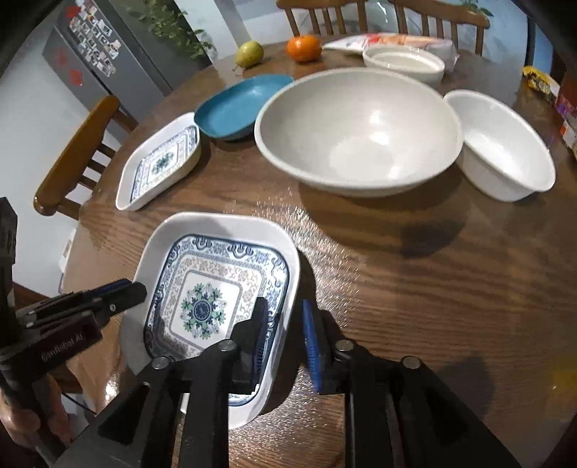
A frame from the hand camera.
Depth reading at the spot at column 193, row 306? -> The spot at column 193, row 306 sits about 15.9 cm away.
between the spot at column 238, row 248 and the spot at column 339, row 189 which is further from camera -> That would be the spot at column 238, row 248.
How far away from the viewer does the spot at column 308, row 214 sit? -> About 16.6 cm.
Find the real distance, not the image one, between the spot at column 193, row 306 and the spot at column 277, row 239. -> My estimate is 8.5 cm.
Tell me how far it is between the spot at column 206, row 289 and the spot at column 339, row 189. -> Looks like 12.0 cm.
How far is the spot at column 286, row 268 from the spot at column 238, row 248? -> Roughly 4.3 cm.
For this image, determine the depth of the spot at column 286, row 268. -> Approximately 14.8 cm.
